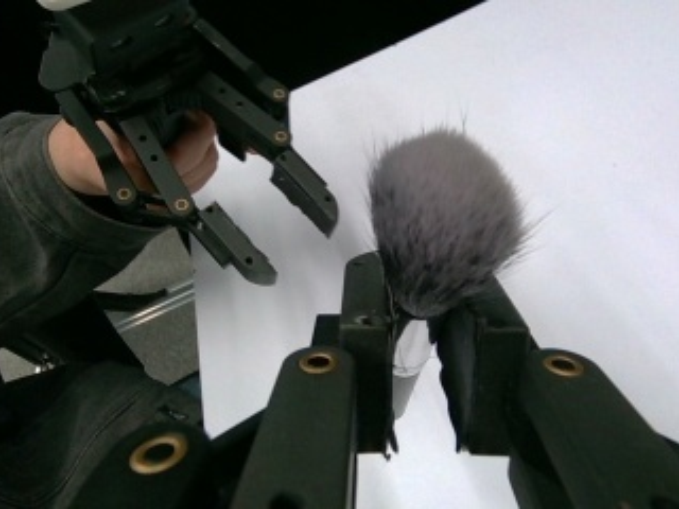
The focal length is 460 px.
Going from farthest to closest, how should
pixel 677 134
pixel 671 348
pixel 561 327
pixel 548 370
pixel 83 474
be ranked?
pixel 83 474, pixel 677 134, pixel 561 327, pixel 671 348, pixel 548 370

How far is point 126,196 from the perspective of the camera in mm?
209

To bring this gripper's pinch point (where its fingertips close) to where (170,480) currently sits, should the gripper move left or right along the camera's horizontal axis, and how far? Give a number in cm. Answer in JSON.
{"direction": "left", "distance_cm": 3.4}

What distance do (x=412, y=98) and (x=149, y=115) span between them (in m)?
0.268

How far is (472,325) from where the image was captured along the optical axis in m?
0.075

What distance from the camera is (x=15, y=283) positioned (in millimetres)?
326

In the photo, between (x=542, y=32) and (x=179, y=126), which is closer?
(x=179, y=126)

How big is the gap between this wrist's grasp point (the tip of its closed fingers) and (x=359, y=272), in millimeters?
22

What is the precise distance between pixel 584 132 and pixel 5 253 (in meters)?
0.405

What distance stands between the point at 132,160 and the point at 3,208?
0.471 feet

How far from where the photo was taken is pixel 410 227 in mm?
77

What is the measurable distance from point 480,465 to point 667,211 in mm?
181

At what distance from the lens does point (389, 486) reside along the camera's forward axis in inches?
8.54

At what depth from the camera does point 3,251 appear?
31.7 cm

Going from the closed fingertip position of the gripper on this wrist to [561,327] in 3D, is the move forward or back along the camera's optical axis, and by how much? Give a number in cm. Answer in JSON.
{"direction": "forward", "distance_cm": 12.3}

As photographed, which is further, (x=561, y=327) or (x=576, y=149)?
(x=576, y=149)

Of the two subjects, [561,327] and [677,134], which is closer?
[561,327]

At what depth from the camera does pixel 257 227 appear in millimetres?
380

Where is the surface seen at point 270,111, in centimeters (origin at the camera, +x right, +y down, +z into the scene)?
(-3.3, -7.0, 22.7)

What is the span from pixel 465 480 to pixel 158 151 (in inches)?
7.92

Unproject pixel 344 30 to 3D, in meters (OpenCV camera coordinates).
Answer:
(0.009, -0.331, 0.680)

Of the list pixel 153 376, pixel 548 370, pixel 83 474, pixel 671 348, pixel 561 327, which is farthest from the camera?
pixel 153 376

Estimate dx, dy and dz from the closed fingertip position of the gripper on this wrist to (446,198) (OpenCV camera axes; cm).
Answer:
(0.2, -1.6, -3.7)

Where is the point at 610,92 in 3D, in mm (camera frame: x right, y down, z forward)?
(205, -123, 335)

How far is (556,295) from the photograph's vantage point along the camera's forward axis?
0.810 feet

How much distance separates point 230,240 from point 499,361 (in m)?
0.141

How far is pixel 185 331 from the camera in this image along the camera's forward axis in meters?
1.217
